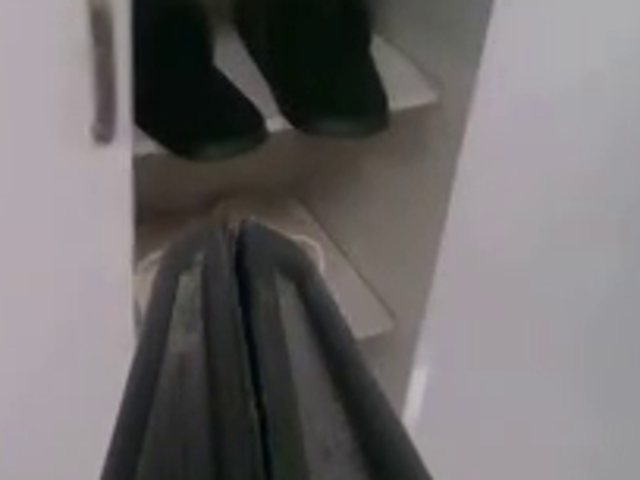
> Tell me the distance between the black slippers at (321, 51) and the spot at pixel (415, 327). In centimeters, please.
About 21.0 centimeters.
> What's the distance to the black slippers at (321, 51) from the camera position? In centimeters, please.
The depth is 72.6 centimeters.
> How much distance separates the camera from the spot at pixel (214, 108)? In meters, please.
Close to 0.654 meters.
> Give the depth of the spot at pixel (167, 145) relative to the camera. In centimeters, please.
Looks like 63.1 centimeters.
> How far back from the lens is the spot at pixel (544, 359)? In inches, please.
That's 29.2 inches.
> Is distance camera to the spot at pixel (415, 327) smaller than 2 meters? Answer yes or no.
Yes
